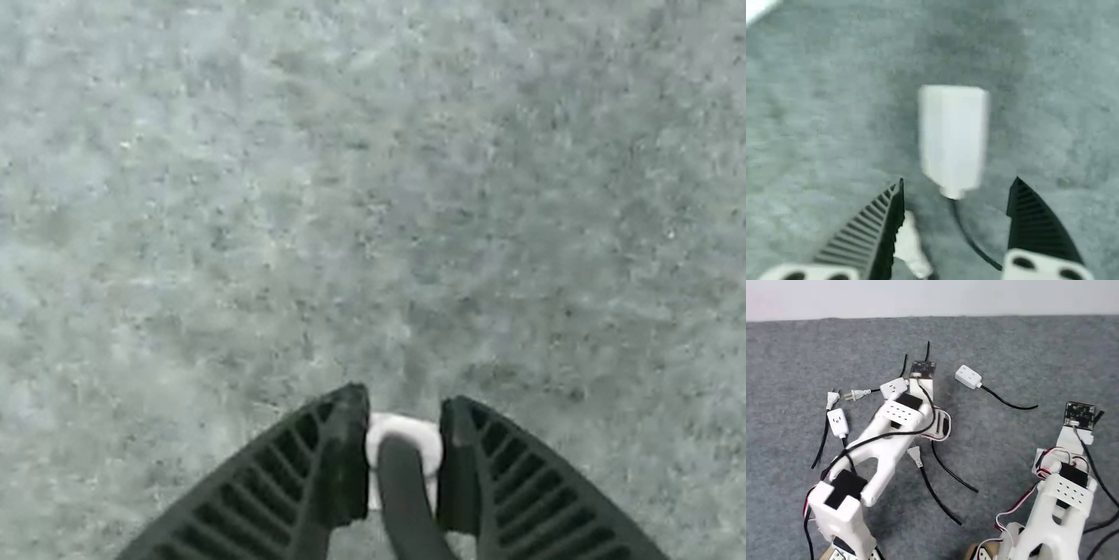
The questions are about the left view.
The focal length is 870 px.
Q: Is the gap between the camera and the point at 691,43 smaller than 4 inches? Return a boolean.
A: False
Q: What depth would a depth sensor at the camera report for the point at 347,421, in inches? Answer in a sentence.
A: The camera sees the point at 347,421 at a depth of 4.9 inches.
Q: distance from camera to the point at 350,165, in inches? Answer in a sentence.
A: The point at 350,165 lies at roughly 6.9 inches from the camera.
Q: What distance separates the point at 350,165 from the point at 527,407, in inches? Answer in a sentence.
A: As the crow flies, the point at 350,165 to the point at 527,407 is 2.3 inches.
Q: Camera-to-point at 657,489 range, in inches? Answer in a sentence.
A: As far as I can tell, the point at 657,489 is 6.7 inches from the camera.
